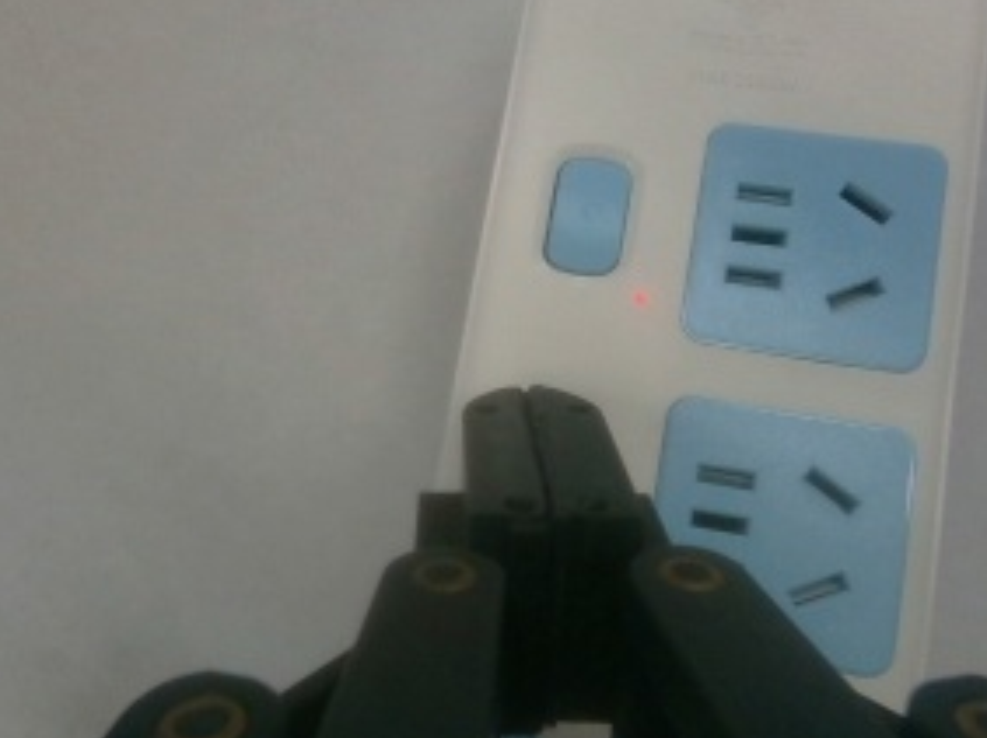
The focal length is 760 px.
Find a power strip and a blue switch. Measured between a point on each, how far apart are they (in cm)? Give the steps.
Power strip: at (768, 330), depth ~ 10.9 cm
Blue switch: at (593, 211), depth ~ 11.4 cm
Offset in the image plane ~ 3.0 cm
Depth offset = 11.4 - 10.9 = 0.5 cm
Distance = sqrt(offset in the image plane**2 + depth offset**2) = sqrt(3.0**2 + 0.5**2) = 3.0 cm
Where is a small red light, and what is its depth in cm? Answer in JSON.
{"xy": [638, 299], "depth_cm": 11.2}
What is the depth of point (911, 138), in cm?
11.1
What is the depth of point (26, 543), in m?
0.14
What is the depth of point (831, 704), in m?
0.06
